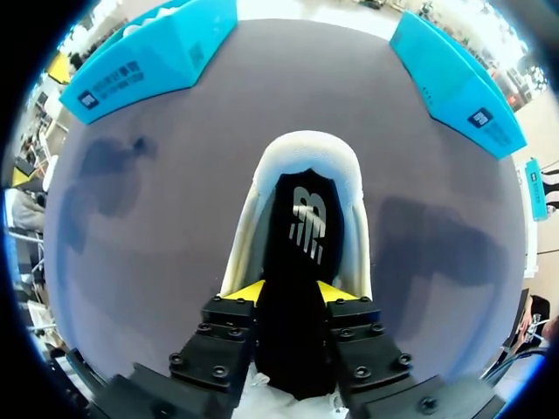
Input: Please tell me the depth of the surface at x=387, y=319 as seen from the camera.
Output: 16.9 centimeters
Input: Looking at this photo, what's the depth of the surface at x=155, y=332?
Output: 14.5 centimeters
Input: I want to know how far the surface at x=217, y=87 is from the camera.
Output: 20.6 centimeters
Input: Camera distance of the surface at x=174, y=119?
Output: 19.3 centimeters
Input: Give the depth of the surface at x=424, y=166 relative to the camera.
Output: 20.7 centimeters
